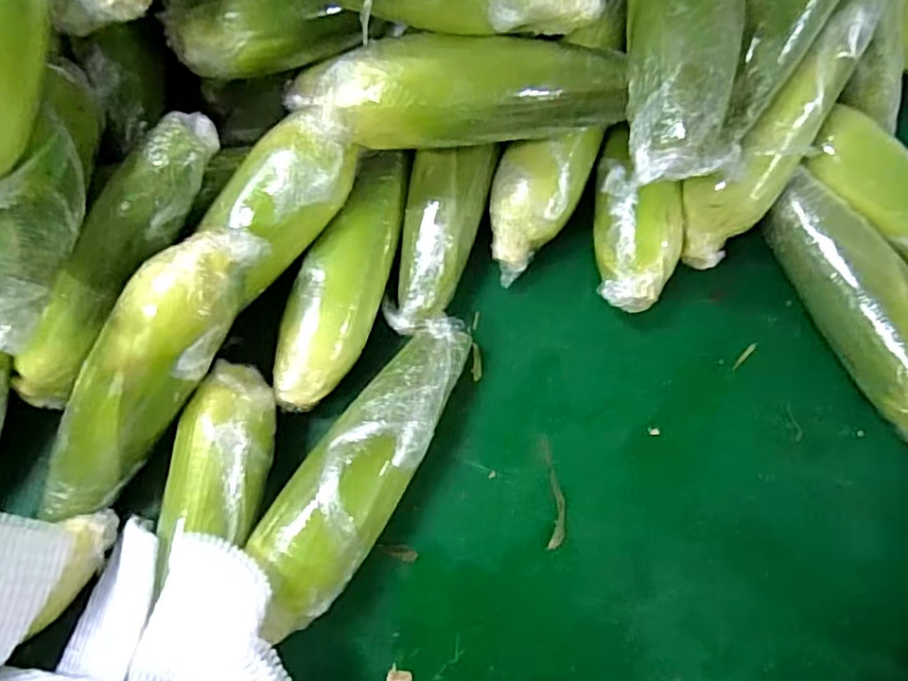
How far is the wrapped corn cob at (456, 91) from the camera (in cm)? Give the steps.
Endpoints: (287, 91), (627, 91)
Actual span ~ 20.9 cm
Span in pixels = 627 - 287 = 340 px
Focal length ~ 640 px
Distance from the camera = focal length * actual span / span in pixels = 640 * 20.9 / 340 = 39.3 cm
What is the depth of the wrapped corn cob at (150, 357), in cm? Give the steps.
Endpoints: (219, 230), (64, 519)
Actual span ~ 20.5 cm
Span in pixels = sqrt((219 - 64)**2 + (519 - 230)**2) = 328 px
Distance from the camera = focal length * actual span / span in pixels = 640 * 20.5 / 328 = 40.0 cm
